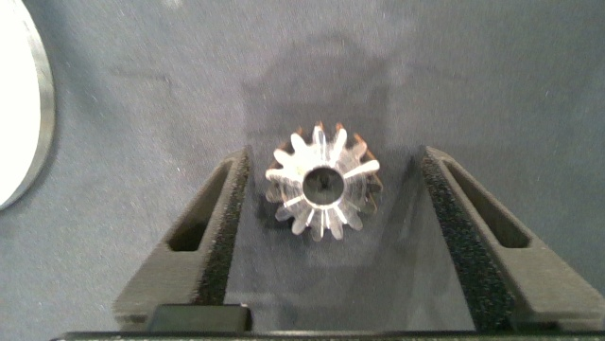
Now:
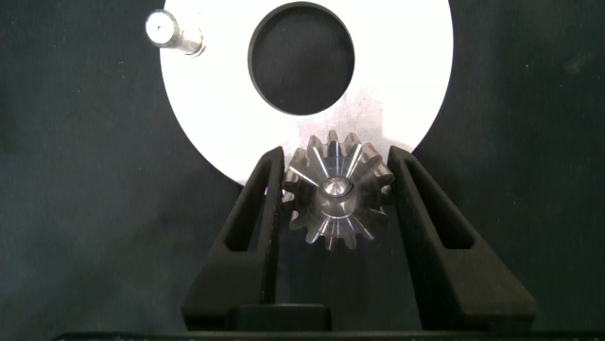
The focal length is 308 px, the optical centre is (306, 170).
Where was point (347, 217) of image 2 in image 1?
moved
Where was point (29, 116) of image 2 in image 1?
out of view
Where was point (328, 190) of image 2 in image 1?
moved
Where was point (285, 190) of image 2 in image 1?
on the gripper
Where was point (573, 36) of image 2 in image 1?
out of view
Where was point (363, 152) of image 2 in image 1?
moved
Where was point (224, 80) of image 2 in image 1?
out of view
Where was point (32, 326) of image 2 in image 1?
out of view
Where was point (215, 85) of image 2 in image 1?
out of view
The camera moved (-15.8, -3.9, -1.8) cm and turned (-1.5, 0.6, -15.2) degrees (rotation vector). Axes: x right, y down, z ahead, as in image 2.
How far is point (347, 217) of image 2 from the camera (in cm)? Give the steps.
Match in image 1: it moved, so can't triangulate
Depth by eye ≈ 10.9 cm
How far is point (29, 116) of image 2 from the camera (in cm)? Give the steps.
Match in image 1: out of view, so can't triangulate
Depth by eye ≈ 17.3 cm
